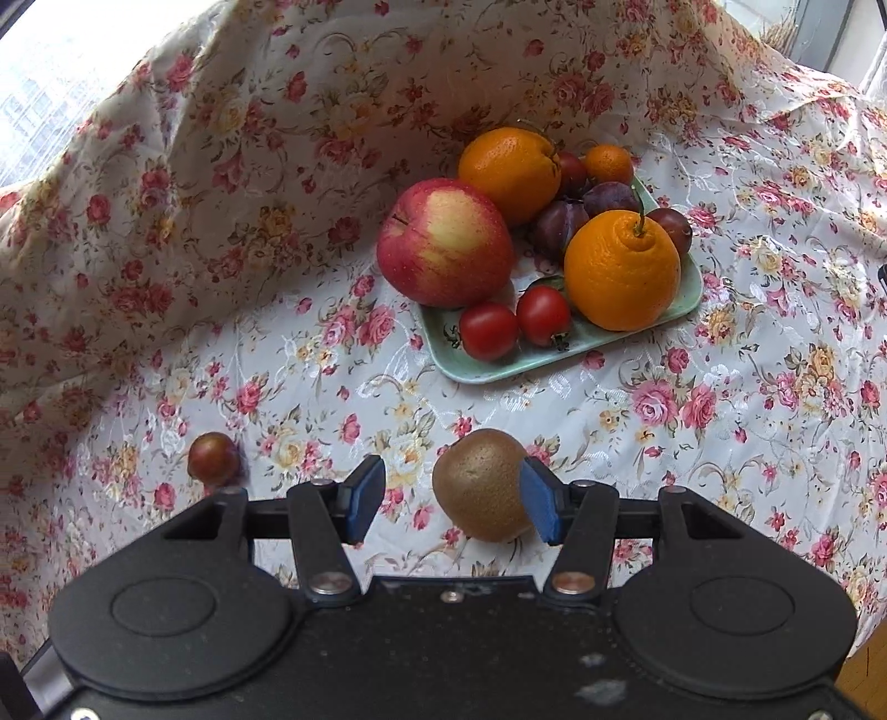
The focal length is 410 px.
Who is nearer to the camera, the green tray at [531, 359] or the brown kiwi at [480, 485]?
The brown kiwi, it seems.
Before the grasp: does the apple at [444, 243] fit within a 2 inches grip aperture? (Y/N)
N
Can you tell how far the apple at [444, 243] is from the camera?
Depth: 19.2 centimetres.
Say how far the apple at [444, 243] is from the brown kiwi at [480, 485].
I'd say 11.3 centimetres.
